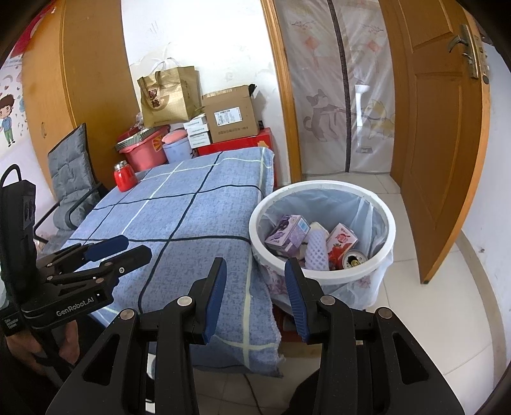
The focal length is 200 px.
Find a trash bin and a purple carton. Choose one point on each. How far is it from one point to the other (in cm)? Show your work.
Trash bin: pixel (327, 202), depth ≈ 39.7 cm
Purple carton: pixel (286, 238), depth ≈ 33.0 cm
Gap in the image plane ≈ 12.1 cm
Depth gap = 39.7 − 33.0 = 6.7 cm
Total distance = √(gap in the image plane² + depth gap²) = √(12.1² + 6.7²) = 13.8 cm
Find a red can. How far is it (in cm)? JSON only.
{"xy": [125, 176], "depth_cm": 58.8}
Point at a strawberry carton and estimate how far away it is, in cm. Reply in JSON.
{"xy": [341, 239], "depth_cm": 34.8}
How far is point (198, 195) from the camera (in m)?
0.441
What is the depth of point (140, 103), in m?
1.043
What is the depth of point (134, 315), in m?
0.064
